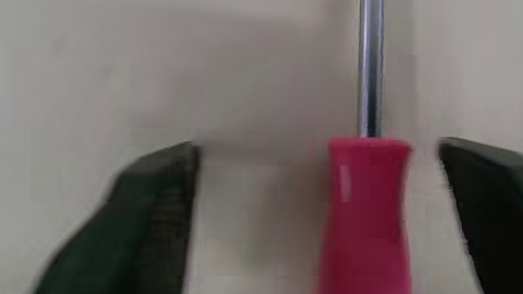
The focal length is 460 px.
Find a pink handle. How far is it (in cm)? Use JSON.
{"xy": [363, 293], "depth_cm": 9.2}
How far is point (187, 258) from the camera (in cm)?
9.2
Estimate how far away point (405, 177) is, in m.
0.102
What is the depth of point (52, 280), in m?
0.064
